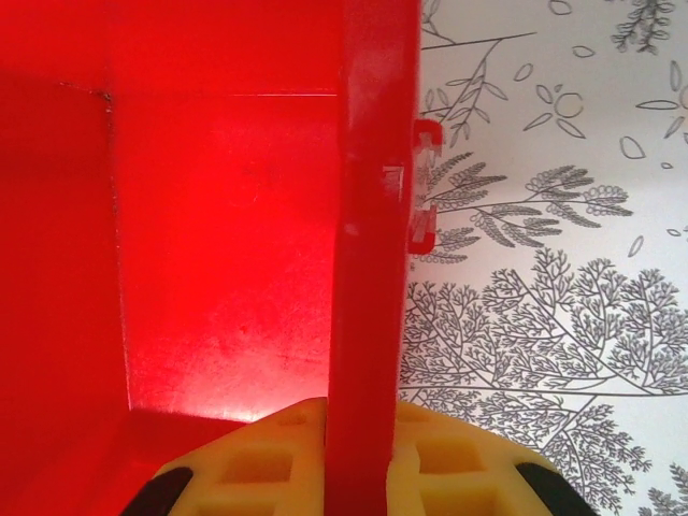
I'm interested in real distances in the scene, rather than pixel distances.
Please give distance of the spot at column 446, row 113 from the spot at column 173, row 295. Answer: 11.9 cm
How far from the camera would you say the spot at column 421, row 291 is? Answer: 15.1 cm
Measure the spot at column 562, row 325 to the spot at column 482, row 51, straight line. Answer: 9.6 cm
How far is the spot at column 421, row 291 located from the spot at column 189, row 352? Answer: 9.3 cm
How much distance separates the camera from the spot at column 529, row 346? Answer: 14.9 cm
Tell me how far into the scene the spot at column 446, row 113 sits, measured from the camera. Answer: 13.9 cm
